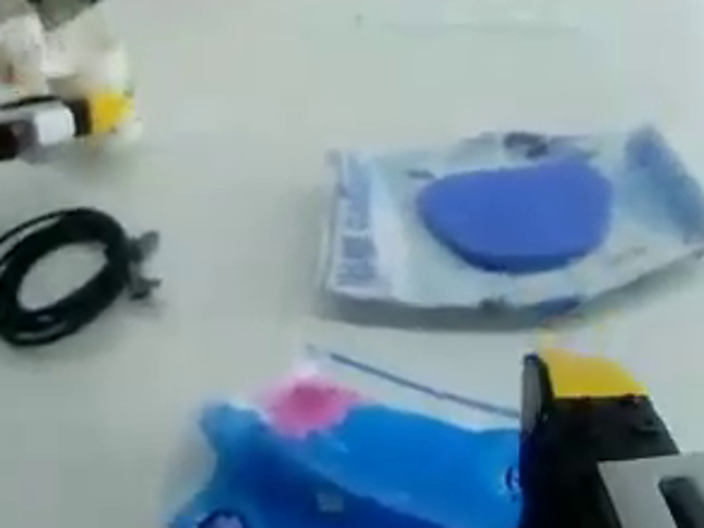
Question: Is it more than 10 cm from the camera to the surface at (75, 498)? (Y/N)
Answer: Y

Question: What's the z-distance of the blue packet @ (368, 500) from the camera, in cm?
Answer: 14.8 cm

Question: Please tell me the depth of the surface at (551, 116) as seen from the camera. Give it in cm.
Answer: 32.8 cm

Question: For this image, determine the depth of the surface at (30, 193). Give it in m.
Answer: 0.345 m

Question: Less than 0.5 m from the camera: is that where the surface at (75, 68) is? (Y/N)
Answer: Y

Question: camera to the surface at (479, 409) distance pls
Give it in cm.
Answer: 20.5 cm

